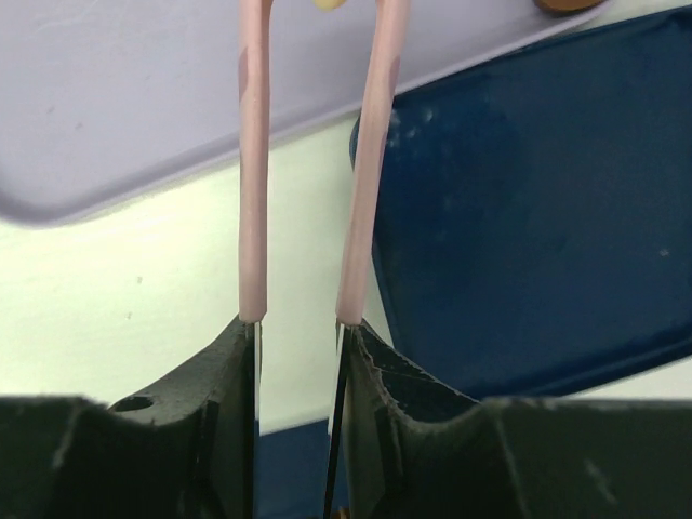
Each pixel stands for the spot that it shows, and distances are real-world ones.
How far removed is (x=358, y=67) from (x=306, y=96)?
26 mm

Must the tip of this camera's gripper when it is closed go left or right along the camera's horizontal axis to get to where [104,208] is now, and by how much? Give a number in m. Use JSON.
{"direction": "left", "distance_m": 0.093}

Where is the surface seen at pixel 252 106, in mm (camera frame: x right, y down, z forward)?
(-21, -34, 103)

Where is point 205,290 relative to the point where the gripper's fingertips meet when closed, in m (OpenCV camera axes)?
(-0.055, -0.002, 0.081)

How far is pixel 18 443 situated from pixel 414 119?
0.209m

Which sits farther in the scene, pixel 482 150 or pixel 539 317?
pixel 539 317

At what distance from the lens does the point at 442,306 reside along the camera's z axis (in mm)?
254

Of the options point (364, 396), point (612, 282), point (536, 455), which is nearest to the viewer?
point (536, 455)

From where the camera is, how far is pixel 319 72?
0.202 m

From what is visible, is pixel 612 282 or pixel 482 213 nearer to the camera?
pixel 482 213

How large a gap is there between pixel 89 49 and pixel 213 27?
2.05 inches

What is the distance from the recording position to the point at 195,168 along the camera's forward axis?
20.1 cm

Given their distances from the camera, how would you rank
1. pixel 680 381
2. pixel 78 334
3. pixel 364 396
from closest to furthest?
pixel 364 396 → pixel 78 334 → pixel 680 381

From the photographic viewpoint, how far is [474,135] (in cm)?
22.5

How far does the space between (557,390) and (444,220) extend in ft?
0.421

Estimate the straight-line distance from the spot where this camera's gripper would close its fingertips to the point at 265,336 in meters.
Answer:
0.103

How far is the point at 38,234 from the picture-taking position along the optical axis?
0.676ft

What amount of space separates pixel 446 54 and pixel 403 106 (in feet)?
0.090

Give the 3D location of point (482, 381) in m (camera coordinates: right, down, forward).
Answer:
(0.077, 0.070, 0.275)

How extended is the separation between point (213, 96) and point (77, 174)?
7.1cm

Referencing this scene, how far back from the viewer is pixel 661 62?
0.228 meters

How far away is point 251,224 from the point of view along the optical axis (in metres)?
0.106

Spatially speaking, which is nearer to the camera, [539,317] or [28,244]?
[28,244]

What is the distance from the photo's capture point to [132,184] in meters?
0.204

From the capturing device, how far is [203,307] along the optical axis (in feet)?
0.764

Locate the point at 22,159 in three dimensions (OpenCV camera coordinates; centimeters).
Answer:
(-14.3, -4.4, 19.3)

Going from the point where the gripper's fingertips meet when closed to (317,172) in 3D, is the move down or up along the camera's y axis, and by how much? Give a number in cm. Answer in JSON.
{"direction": "up", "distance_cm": 5.8}
